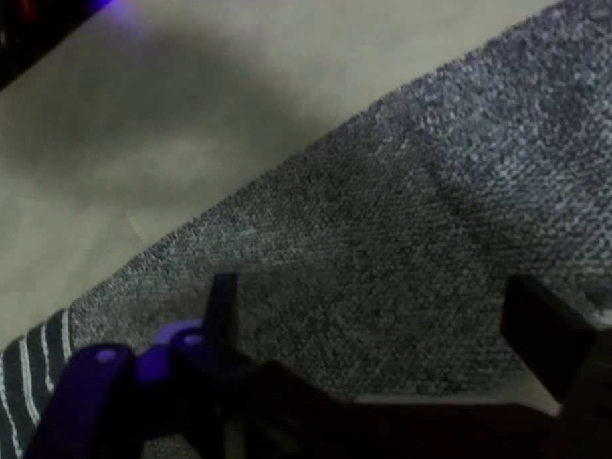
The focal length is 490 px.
**pixel (404, 184) or pixel (596, 438) nearer to camera
Reply in plain English.**
Looking at pixel (404, 184) and pixel (596, 438), the camera sits closer to pixel (596, 438).

**Does pixel (454, 174) sit beyond the 10 centimetres mark from the camera? Answer yes or no.**
Yes.

**Please give distance of pixel (596, 438) from pixel (404, 184). No need to be exact. Reply in plain English.**
A string stretched from pixel (596, 438) to pixel (404, 184) would measure 18 centimetres.

**please estimate depth for pixel (510, 128)
No need to be exact. Reply in plain English.**
Pixel (510, 128) appears at a camera distance of 22 centimetres.

**Please tell me the depth of pixel (459, 272) as seen from the camera. No need to be exact. Reply in plain English.**
From the viewpoint of this photo, pixel (459, 272) is 22 centimetres away.

